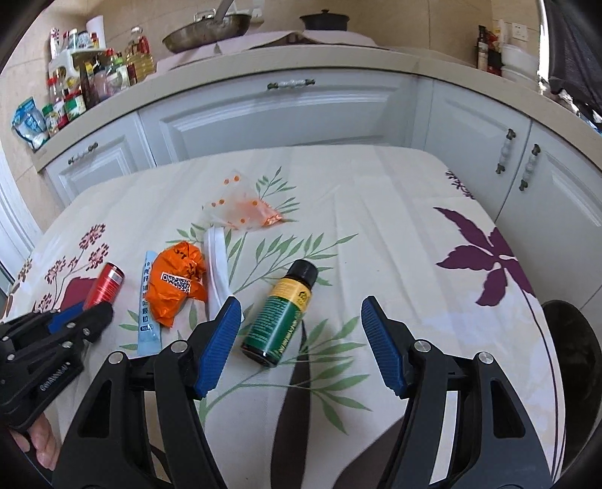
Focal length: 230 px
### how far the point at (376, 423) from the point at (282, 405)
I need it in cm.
5.2 centimetres

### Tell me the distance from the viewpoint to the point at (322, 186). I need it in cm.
25.0 centimetres

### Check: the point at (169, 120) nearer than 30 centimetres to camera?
no

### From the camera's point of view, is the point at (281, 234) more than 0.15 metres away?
yes

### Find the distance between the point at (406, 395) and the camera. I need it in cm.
6.1 centimetres

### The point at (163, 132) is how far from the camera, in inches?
18.3 inches

